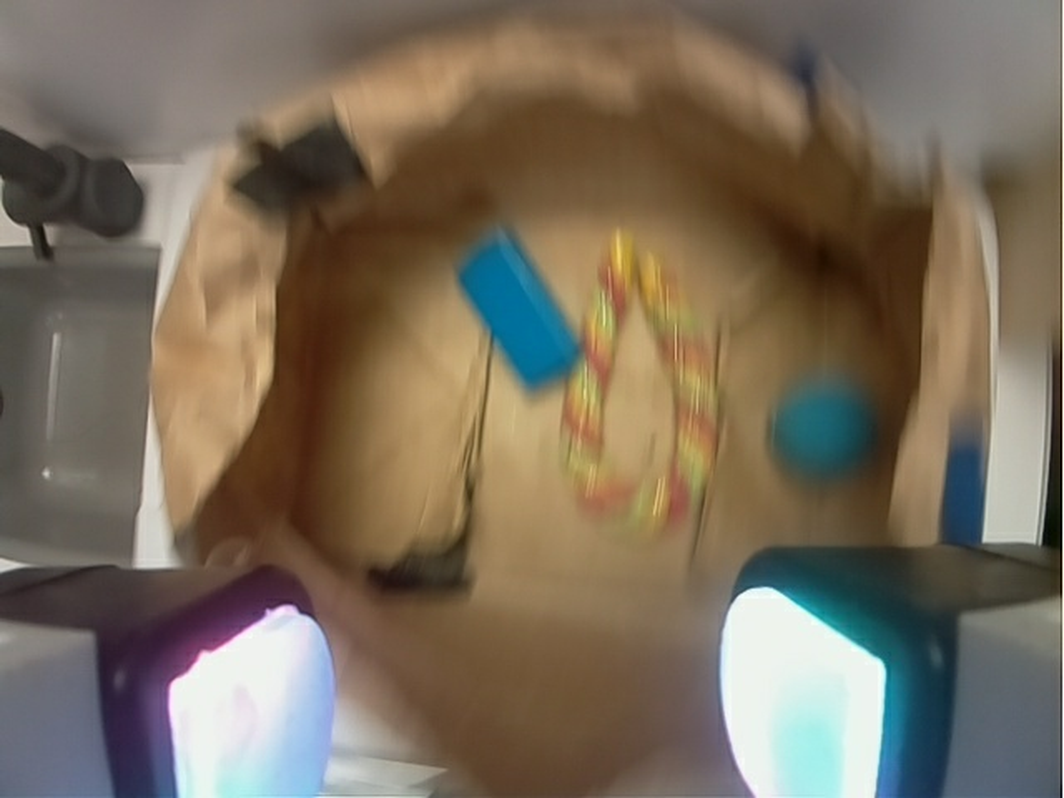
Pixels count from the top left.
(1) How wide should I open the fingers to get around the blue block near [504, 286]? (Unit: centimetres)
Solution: 3.0 cm or so.
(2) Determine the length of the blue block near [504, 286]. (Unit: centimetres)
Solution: That's around 6.7 cm.
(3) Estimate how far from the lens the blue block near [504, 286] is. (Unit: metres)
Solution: About 0.232 m from the camera.
